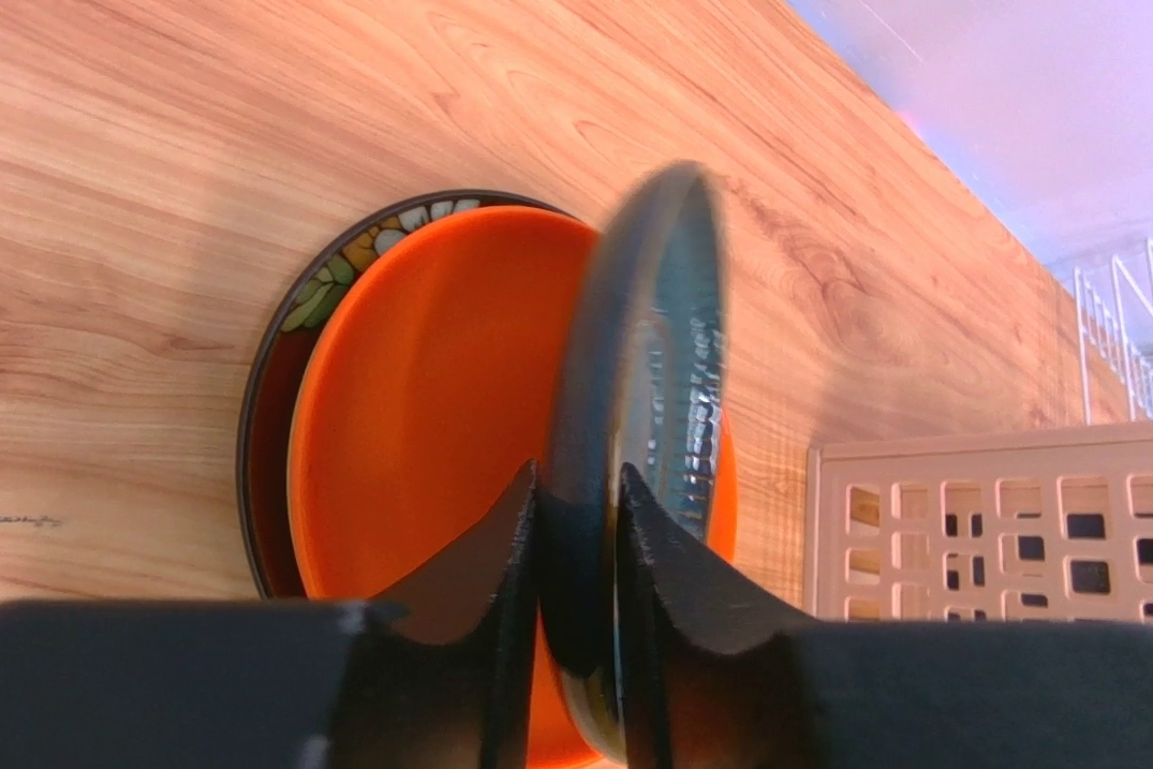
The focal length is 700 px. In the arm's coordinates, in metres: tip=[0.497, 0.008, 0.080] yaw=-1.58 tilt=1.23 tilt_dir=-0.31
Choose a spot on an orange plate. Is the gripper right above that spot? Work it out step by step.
Orange plate: pixel (434, 419)
Where the gripper would land: (433, 502)
Offset right in the image ≈ -0.015 m
Offset up in the image ≈ 0.018 m
Image right, in the arm's axes = (cos(yaw), sin(yaw)) = (cos(-1.58), sin(-1.58)) = (-0.009, -1.000)
Image up, in the arm's axes = (-sin(yaw), cos(yaw)) = (1.000, -0.009)
Move = offset right · image right + offset up · image up = -0.015 · (-0.009, -1.000) + 0.018 · (1.000, -0.009) = (0.018, 0.015) m
Target = tip + move = (0.497, 0.008) + (0.018, 0.015) = (0.515, 0.023) m
Distance to move = √(0.018² + 0.015²) = 0.023 m
Lined up (within 0.02 m)? 0.023 ≥ 0.02, so no
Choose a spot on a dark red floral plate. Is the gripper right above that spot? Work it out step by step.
Dark red floral plate: pixel (290, 313)
Where the gripper would land: (433, 502)
Offset right in the image ≈ -0.052 m
Offset up in the image ≈ 0.036 m
Image right, in the arm's axes = (cos(yaw), sin(yaw)) = (cos(-1.58), sin(-1.58)) = (-0.009, -1.000)
Image up, in the arm's axes = (-sin(yaw), cos(yaw)) = (1.000, -0.009)
Move = offset right · image right + offset up · image up = -0.052 · (-0.009, -1.000) + 0.036 · (1.000, -0.009) = (0.036, 0.052) m
Target = tip + move = (0.497, 0.008) + (0.036, 0.052) = (0.533, 0.060) m
Distance to move = √(0.036² + 0.052²) = 0.063 m
Lined up (within 0.02 m)? 0.063 ≥ 0.02, so no
